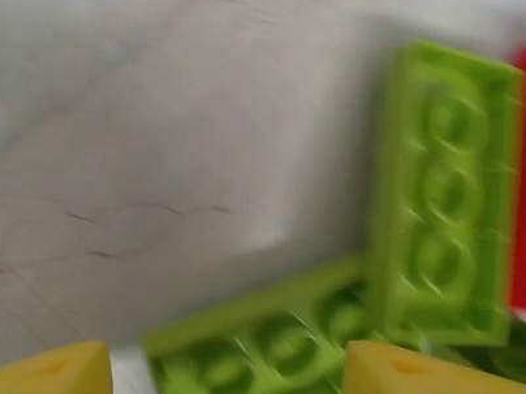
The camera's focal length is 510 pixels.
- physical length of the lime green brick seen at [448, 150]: 0.064 m
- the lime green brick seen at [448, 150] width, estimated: 0.032 m
